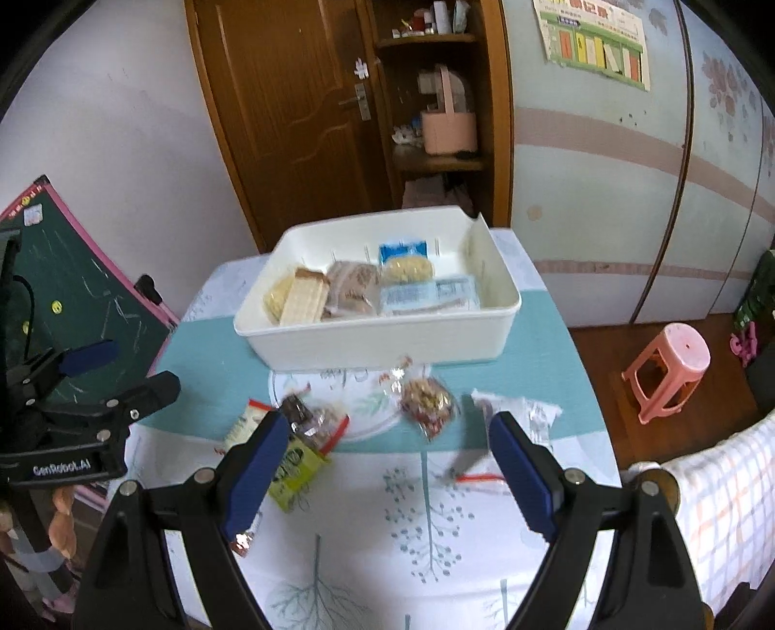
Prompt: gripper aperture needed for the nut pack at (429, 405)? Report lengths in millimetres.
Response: 48 millimetres

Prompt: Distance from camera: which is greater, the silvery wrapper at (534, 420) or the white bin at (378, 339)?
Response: The white bin

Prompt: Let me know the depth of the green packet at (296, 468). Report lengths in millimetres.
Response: 253 millimetres

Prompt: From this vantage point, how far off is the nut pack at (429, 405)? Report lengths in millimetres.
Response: 273 millimetres

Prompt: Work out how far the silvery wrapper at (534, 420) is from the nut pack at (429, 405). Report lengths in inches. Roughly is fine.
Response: 4 inches

